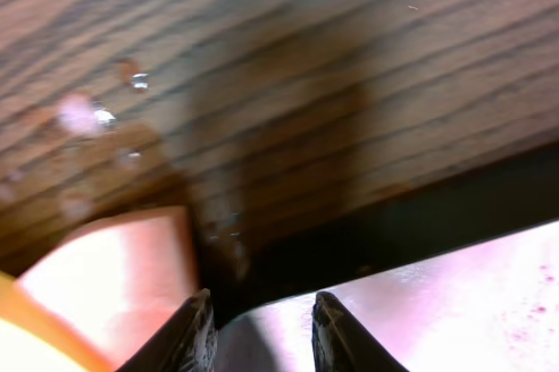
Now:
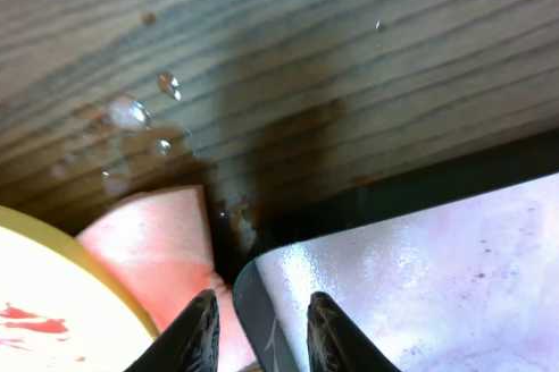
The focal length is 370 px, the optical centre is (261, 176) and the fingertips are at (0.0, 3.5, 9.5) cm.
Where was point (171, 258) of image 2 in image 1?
[138, 309]
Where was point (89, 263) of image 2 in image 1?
[30, 318]
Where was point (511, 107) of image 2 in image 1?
out of view
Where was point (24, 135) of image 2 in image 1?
out of view
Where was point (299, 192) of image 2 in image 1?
[311, 208]
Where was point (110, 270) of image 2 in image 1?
[62, 325]
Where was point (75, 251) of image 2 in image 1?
[13, 301]
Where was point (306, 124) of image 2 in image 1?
[316, 119]
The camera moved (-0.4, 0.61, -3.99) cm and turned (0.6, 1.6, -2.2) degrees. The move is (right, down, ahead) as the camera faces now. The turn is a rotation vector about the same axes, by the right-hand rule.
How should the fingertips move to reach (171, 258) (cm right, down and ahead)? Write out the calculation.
Same point in image 1: (138, 309)
Lens distortion: small
Corrected for the turn = (138, 309) rotated by (-0.6, -1.6, 2.2) degrees = (121, 310)
Disparity in y = 310 - 258 = 52 px
Pixels from centre = 310 - 176 = 134 px
Depth = (focal length * move down - pixels from centre * move ahead) / disparity = (370 * 0.61 - 134 * (-3.99)) / 52 = (225.7 - (-534.66)) / 52 = 760.36 / 52 = 14.6 cm
Right of the camera = (x - centre x) * depth / focal length = (171 - 261) * 14.6 / 370 = -3.6 cm
Down from the camera = (y - centre y) * depth / focal length = (258 - 176) * 14.6 / 370 = 3.2 cm
Offset = (right, down, depth) - fingertips = (-3.6, 3.2, 14.6) - (0.0, 3.5, 9.5) = (-3.6, -0.3, 5.1) cm
Is that point where the fingertips would close? no
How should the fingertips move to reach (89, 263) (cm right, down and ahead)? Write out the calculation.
Same point in image 1: (30, 318)
Lens distortion: small
Corrected for the turn = (30, 318) rotated by (-0.6, -1.6, 2.2) degrees = (9, 316)
Disparity in x = 9 - 89 = -80 px
Pixels from centre = 9 - 261 = -252 px
Depth = (focal length * move right - pixels from centre * move ahead) / disparity = (370 * (-0.4) - (-252) * (-3.99)) / (-80) = (-148 - 1005.48) / (-80) = -1153.48 / (-80) = 14.4 cm
Right of the camera = (x - centre x) * depth / focal length = (89 - 261) * 14.4 / 370 = -6.7 cm
Down from the camera = (y - centre y) * depth / focal length = (263 - 176) * 14.4 / 370 = 3.4 cm
Offset = (right, down, depth) - fingertips = (-6.7, 3.4, 14.4) - (0.0, 3.5, 9.5) = (-6.7, -0.1, 4.9) cm
Is that point where the fingertips would close? no
